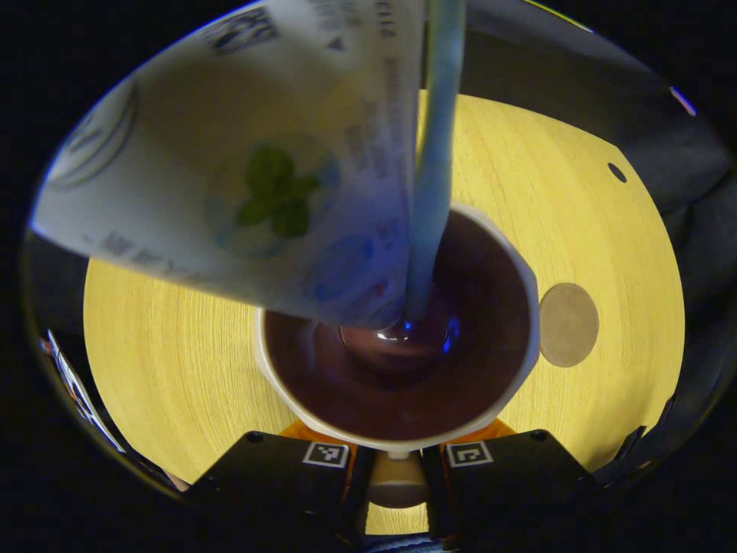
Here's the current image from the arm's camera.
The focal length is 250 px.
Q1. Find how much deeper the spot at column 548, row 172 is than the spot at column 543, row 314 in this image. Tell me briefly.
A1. About 0.054 m further away.

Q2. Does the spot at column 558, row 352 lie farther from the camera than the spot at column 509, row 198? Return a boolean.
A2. False

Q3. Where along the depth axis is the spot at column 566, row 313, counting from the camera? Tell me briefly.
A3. Somewhere near 0.200 m.

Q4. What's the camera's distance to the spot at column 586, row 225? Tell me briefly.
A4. About 0.231 m from the camera.

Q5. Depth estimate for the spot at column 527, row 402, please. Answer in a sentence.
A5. The depth is 0.176 m.

